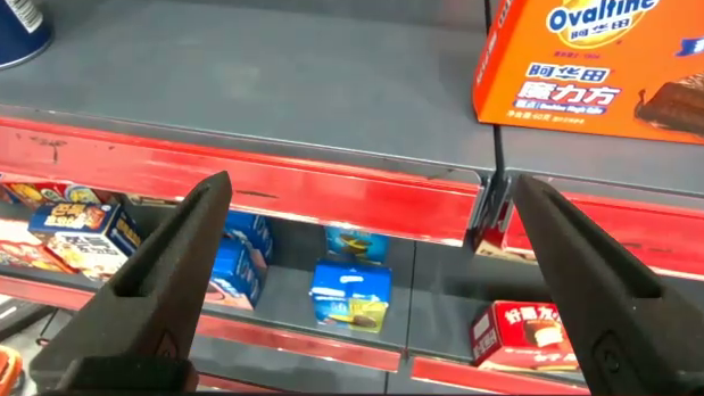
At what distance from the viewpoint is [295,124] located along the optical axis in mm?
226

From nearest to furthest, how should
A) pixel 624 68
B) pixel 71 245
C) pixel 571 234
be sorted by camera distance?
pixel 571 234, pixel 624 68, pixel 71 245

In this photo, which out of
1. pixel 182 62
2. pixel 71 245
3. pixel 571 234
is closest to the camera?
pixel 571 234

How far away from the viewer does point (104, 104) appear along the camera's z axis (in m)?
0.24

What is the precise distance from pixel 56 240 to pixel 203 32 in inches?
17.17

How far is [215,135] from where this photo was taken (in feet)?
0.73

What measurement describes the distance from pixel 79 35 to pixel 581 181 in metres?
0.36

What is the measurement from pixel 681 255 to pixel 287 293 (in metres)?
0.48

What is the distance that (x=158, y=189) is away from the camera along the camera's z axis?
0.25 metres

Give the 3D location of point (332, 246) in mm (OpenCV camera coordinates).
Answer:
(-30, 73, 558)

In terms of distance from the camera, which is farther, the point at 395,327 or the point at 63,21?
the point at 395,327

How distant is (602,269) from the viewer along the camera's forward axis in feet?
0.28

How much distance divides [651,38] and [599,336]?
159 mm

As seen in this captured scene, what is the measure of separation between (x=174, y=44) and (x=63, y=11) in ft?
0.36

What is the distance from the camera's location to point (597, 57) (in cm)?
18.0

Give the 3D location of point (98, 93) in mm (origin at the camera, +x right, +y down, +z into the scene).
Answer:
(-168, -69, 242)

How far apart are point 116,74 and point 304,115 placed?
13.9 centimetres

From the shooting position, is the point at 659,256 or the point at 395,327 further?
the point at 395,327

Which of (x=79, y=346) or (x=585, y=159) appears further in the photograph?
(x=585, y=159)

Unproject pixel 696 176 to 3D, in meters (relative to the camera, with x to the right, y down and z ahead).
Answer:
(0.188, -0.011, 0.203)

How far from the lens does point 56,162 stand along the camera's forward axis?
0.813ft

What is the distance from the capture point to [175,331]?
0.08m

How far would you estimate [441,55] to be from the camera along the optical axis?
0.863 feet
